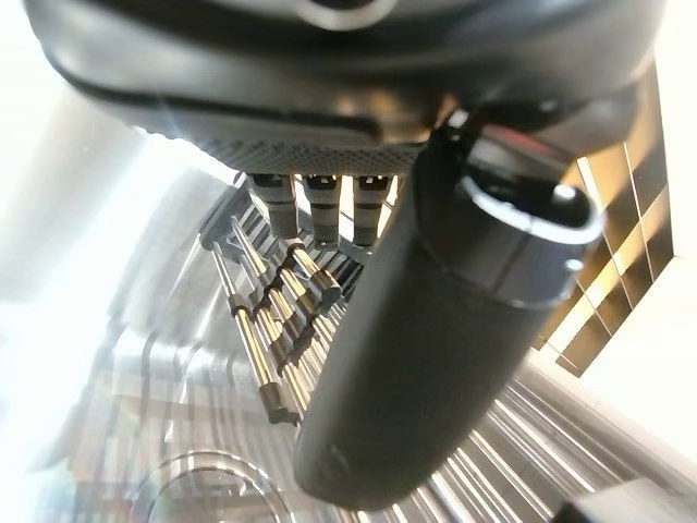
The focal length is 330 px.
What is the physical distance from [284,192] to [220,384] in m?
0.317

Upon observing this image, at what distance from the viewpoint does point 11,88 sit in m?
0.234

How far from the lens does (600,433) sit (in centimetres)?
24.4

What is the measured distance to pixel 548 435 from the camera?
0.257 meters

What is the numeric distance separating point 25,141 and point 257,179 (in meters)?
0.276

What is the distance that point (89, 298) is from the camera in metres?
0.327

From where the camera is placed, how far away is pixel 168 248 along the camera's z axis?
13.12 inches

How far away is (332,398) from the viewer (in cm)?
7.4

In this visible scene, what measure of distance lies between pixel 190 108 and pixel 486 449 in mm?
304

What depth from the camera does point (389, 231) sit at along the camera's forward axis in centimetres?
6.1

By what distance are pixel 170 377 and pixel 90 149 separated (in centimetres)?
22.0

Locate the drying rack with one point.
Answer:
(272, 316)

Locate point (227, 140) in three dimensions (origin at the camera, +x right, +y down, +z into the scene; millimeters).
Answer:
(-26, -26, 64)

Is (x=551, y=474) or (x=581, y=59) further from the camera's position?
(x=551, y=474)

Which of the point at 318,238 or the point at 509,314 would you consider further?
the point at 318,238

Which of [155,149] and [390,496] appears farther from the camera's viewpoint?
[155,149]

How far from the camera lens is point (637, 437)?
240mm

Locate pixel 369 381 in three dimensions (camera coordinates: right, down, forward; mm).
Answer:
(1, 22, 67)

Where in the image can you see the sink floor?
(163,437)
